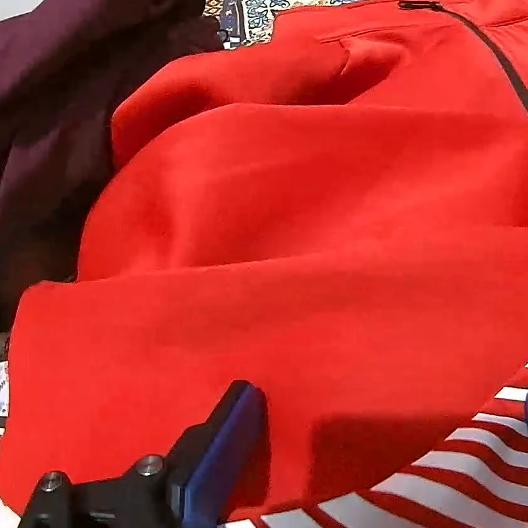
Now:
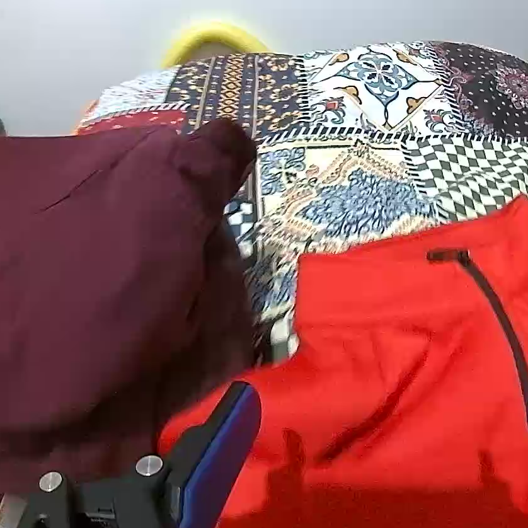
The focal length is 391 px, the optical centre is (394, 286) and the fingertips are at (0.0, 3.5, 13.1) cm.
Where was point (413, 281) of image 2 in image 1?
[384, 15]
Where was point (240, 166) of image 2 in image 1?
out of view
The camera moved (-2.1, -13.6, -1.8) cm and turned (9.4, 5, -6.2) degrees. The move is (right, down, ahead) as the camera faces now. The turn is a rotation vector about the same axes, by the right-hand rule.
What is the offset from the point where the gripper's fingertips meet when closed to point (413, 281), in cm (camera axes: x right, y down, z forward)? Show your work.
Match in image 1: (384, 15)
Lens distortion: too large to triangulate
Depth by eye ≈ 25.0 cm
Right of the camera = (x - centre x) * depth / focal length = (413 - 394) * 25.0 / 391 = 1.2 cm
Down from the camera = (y - centre y) * depth / focal length = (281 - 286) * 25.0 / 391 = -0.3 cm
Offset = (right, down, depth) - fingertips = (1.2, -0.3, 25.0) - (0.0, 3.5, 13.1) = (1.2, -3.8, 11.9) cm
If I closed now, would that point be between the fingertips? no
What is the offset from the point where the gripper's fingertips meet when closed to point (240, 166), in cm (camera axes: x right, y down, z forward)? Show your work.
Match in image 1: out of view, so can't triangulate
Depth by eye ≈ 19.7 cm
Right of the camera ≈ -8.5 cm
Down from the camera ≈ -6.7 cm
Offset = (right, down, depth) - fingertips = (-8.5, -6.7, 19.7) - (0.0, 3.5, 13.1) = (-8.5, -10.2, 6.6) cm
If I closed now, would that point be between the fingertips? no
